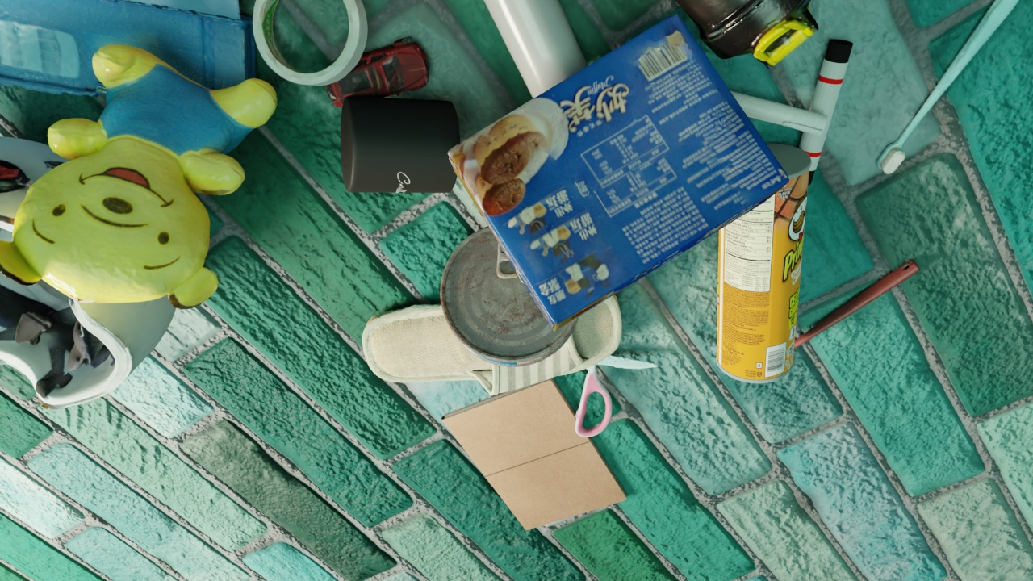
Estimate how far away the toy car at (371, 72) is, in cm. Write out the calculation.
Edges: (326, 86), (428, 63)
Real span across the line of sight ≈ 8.9 cm
Span in pixels = √((428 - 326)² + (86 - 63)²) = 105 px
Focal length ≈ 740 px
Distance = focal length × real span / span in pixels = 740 × 8.9 / 105 = 62.7 cm
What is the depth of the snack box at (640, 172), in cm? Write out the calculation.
Edges: (500, 243), (735, 98)
Real span across the line of sight ≈ 21.3 cm
Span in pixels = √((735 - 500)² + (243 - 98)²) = 276 px
Distance = focal length × real span / span in pixels = 740 × 21.3 / 276 = 57.1 cm
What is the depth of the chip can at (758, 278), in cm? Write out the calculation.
Edges: (770, 144), (747, 381)
Real span across the line of sight ≈ 22.0 cm
Span in pixels = √((770 - 747)² + (381 - 144)²) = 238 px
Distance = focal length × real span / span in pixels = 740 × 22.0 / 238 = 68.4 cm
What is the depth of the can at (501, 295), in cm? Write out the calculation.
Edges: (450, 255), (548, 357)
Real span across the line of sight ≈ 13.2 cm
Span in pixels = √((548 - 450)² + (357 - 255)²) = 141 px
Distance = focal length × real span / span in pixels = 740 × 13.2 / 141 = 69.3 cm
